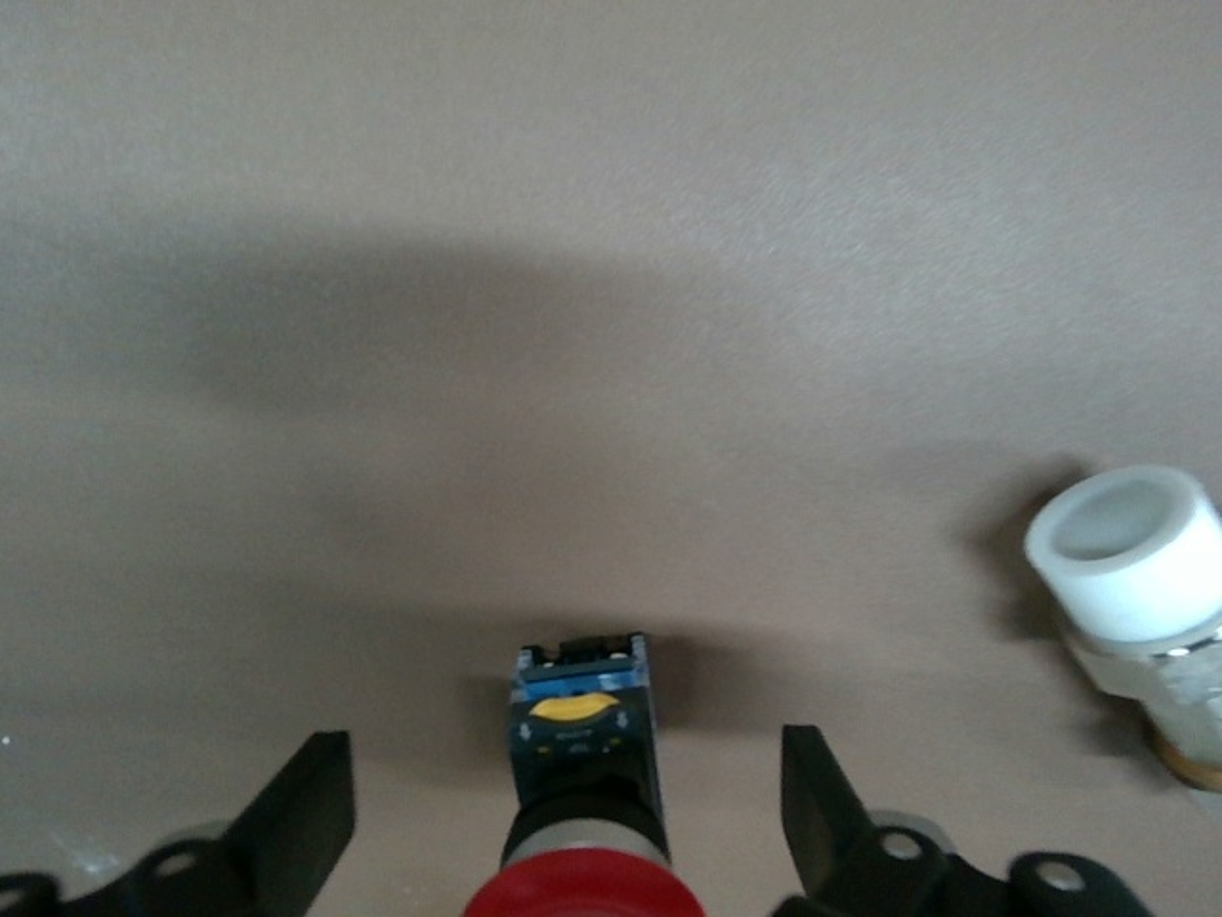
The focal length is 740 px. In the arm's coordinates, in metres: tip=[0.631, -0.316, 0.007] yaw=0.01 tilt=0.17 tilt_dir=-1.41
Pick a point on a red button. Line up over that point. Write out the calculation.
Red button: at (581, 763)
Where the gripper would land: (572, 700)
Gap right in the picture ≈ 0.003 m
Gap up in the picture ≈ 0.011 m (as if seen from straight overhead; perspective puts the point's pixel below the landing spot)
Picture right, in the arm's axes = (cos(yaw), sin(yaw)) = (cos(0.01), sin(0.01)) = (1.000, 0.010)
Picture up, in the arm's axes = (-sin(yaw), cos(yaw)) = (-0.010, 1.000)
Move = gap right * picture right + gap up * picture up = 0.003 * (1.000, 0.010) + 0.011 * (-0.010, 1.000) = (0.003, 0.011) m
New position = tip + move = (0.631, -0.316) + (0.003, 0.011) = (0.634, -0.305) m
Length of the move = sqrt(0.003^2 + 0.011^2) = 0.011 m
Already lined up (within 0.02 m)? 0.011 < 0.02, so yes
